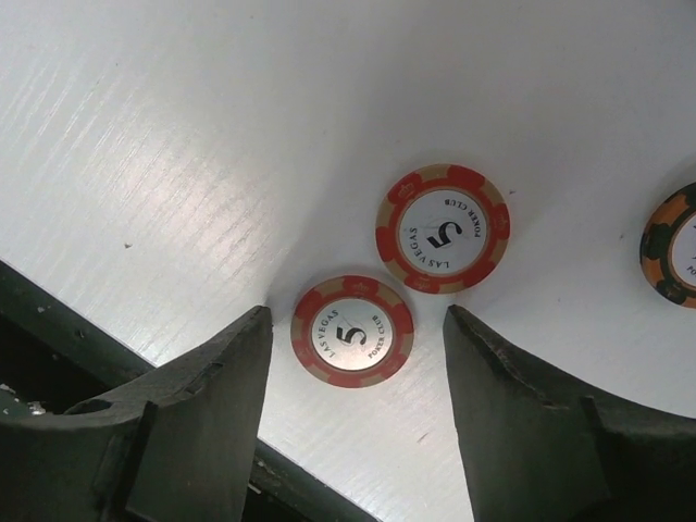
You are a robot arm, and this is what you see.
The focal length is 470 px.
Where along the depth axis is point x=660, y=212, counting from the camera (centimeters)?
Roughly 13.3cm from the viewpoint.

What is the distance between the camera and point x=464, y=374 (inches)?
Maybe 4.7in.

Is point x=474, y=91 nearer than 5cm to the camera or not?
no

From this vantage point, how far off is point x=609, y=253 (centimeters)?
I'd say 14.1cm.

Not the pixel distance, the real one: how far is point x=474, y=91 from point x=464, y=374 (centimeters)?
Just about 7.6cm.

